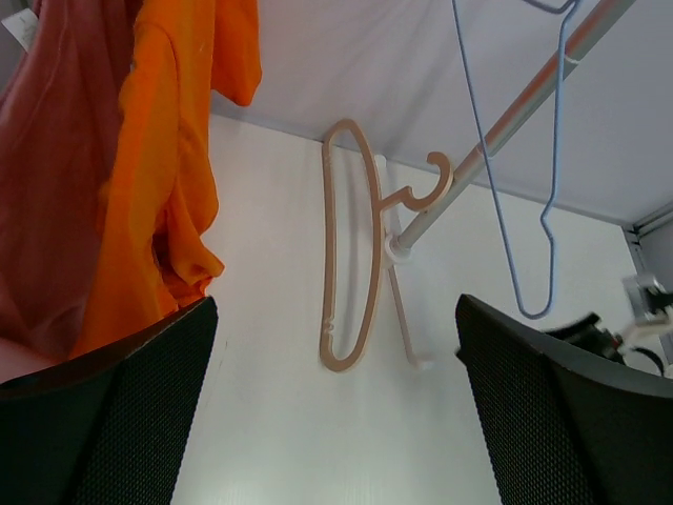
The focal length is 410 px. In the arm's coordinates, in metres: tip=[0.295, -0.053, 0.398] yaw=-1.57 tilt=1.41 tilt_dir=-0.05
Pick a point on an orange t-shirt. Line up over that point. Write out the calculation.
Orange t-shirt: at (174, 158)
Going straight down, the gripper lands at: (237, 432)
Error right in the image ≈ -0.076 m
Error up in the image ≈ 0.098 m
Image right, in the arm's axes = (cos(yaw), sin(yaw)) = (cos(-1.57), sin(-1.57)) = (0.001, -1.000)
Image up, in the arm's axes = (-sin(yaw), cos(yaw)) = (1.000, 0.001)
Move = error right × image right + error up × image up = -0.076 × (0.001, -1.000) + 0.098 × (1.000, 0.001) = (0.098, 0.076) m
New position = tip + move = (0.295, -0.053) + (0.098, 0.076) = (0.393, 0.023) m
Distance to move = √(0.098² + 0.076²) = 0.124 m
Lined up already (within 0.02 m)? 0.124 ≥ 0.02, so no
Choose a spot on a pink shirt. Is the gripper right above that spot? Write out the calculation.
Pink shirt: at (54, 179)
Going straight down, the gripper lands at: (237, 432)
Error right in the image ≈ -0.136 m
Error up in the image ≈ 0.086 m
Image right, in the arm's axes = (cos(yaw), sin(yaw)) = (cos(-1.57), sin(-1.57)) = (0.001, -1.000)
Image up, in the arm's axes = (-sin(yaw), cos(yaw)) = (1.000, 0.001)
Move = error right × image right + error up × image up = -0.136 × (0.001, -1.000) + 0.086 × (1.000, 0.001) = (0.086, 0.136) m
New position = tip + move = (0.295, -0.053) + (0.086, 0.136) = (0.381, 0.083) m
Distance to move = √(0.086² + 0.136²) = 0.161 m
Lined up (within 0.02 m)? 0.161 ≥ 0.02, so no
